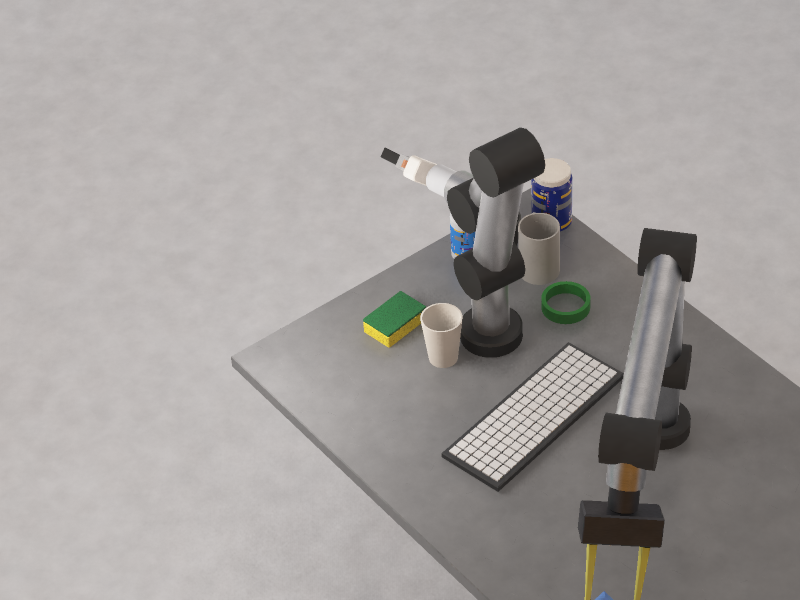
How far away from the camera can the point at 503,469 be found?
391.4cm

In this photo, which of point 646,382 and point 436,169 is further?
point 436,169

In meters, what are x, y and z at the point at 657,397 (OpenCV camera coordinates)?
(0.399, 0.151, 3.480)

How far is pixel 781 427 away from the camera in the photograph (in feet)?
13.046

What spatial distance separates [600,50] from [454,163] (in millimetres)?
596

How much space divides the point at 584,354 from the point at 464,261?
11.61 inches

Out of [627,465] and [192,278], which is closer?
[627,465]

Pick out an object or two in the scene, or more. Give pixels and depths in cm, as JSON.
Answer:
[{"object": "cup", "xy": [442, 333], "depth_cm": 404.8}]

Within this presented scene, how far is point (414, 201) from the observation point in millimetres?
5575

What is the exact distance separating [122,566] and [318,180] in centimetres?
129.7

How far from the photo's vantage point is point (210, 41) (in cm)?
609.5

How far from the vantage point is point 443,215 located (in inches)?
217.80

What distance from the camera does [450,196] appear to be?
401.3 cm

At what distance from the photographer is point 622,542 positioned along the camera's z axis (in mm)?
3461

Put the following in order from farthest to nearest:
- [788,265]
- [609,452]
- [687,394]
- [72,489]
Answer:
[788,265], [72,489], [687,394], [609,452]

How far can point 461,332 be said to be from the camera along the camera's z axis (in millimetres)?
4145

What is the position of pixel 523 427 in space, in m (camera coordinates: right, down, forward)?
(0.219, 0.226, 3.984)

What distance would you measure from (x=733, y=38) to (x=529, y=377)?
2191 mm
